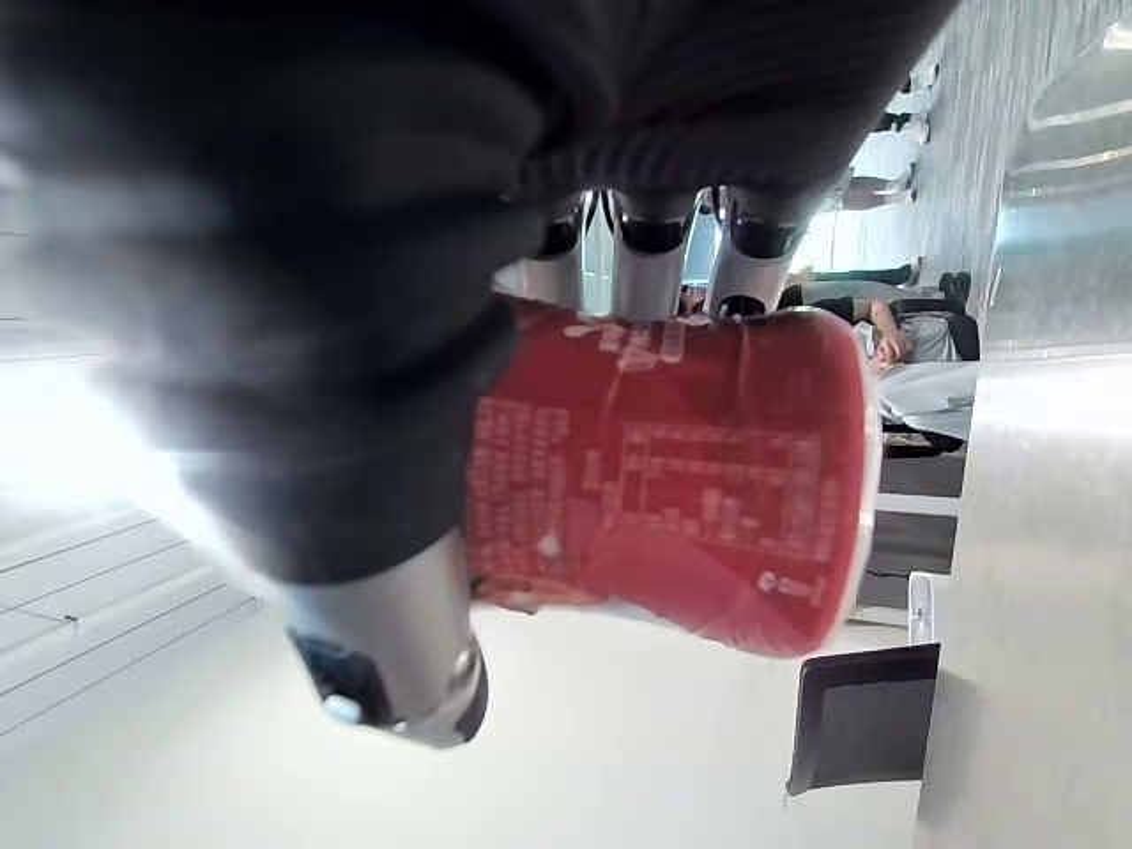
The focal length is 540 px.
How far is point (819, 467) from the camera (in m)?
0.083
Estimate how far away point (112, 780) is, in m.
1.320
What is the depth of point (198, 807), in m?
1.216
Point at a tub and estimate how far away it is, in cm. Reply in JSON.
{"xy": [690, 480], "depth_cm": 8.6}
